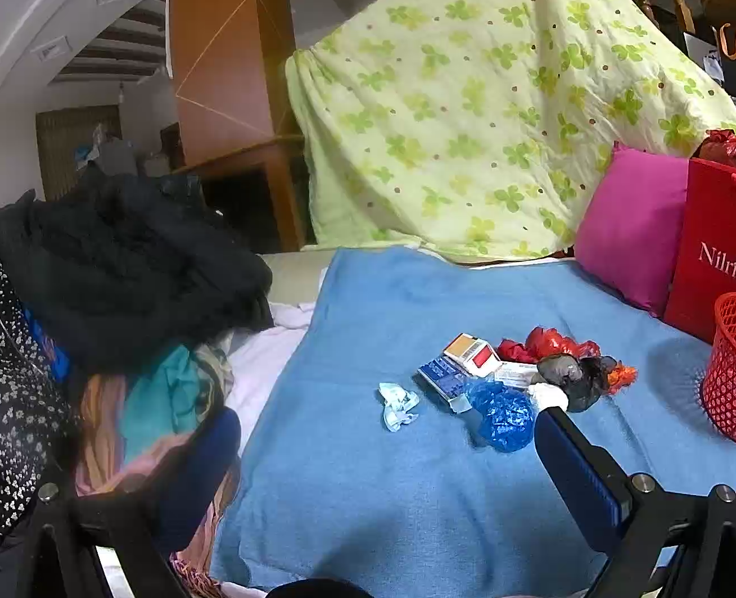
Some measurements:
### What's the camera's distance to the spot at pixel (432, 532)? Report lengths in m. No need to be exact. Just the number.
0.29

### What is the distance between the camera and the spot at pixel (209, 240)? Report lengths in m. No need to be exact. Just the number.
0.63

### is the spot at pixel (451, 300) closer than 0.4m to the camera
no

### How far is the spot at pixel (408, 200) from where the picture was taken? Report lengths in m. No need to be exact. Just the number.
1.04

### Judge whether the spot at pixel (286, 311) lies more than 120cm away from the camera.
no

